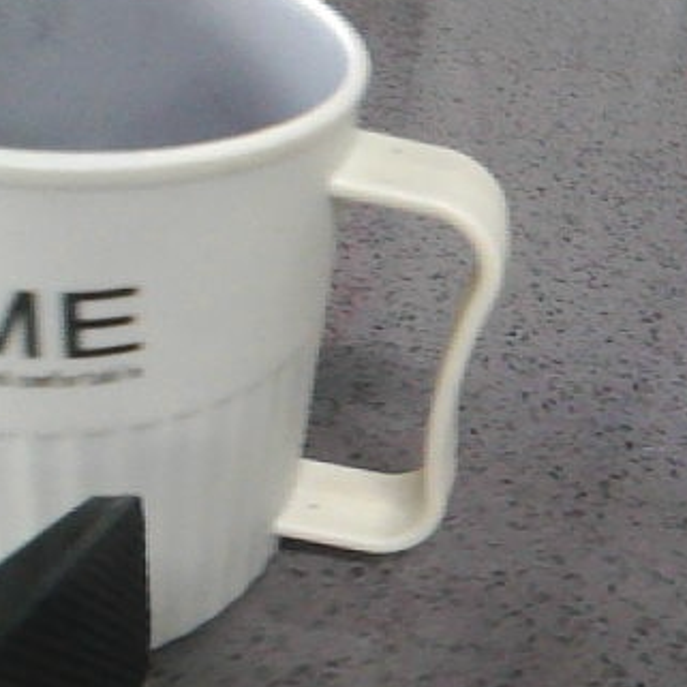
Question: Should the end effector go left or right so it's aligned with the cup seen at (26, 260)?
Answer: left

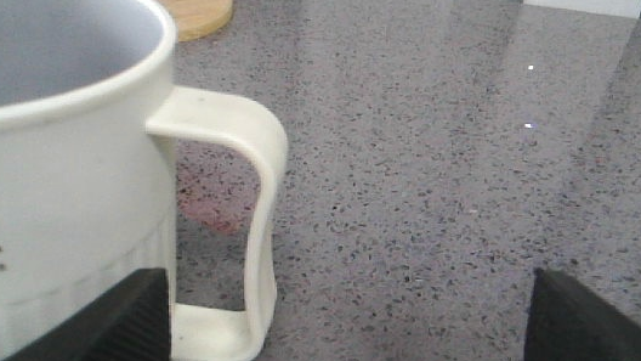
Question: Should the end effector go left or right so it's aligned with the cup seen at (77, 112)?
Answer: left

